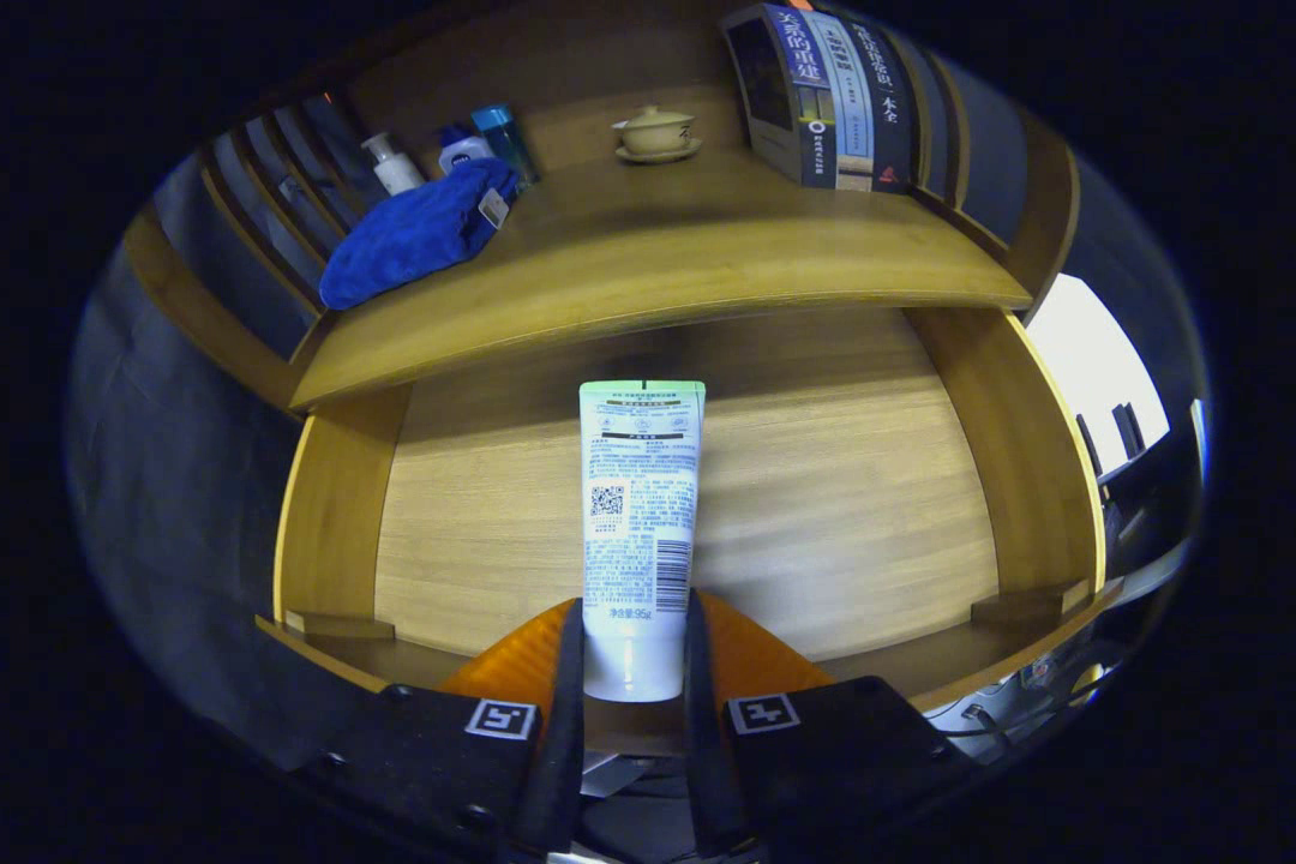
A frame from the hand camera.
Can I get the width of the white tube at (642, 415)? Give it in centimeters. 3.4 cm.
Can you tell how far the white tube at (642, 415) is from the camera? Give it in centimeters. 12.5 cm.
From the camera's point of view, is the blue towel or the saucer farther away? The saucer.
